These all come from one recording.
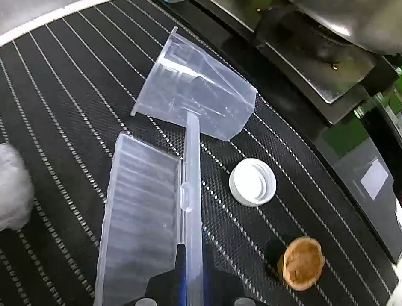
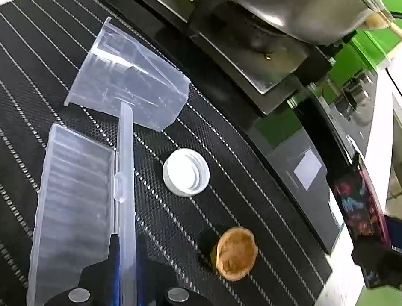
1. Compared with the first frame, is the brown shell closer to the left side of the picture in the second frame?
yes
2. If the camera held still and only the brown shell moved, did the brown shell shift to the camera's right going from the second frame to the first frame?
yes
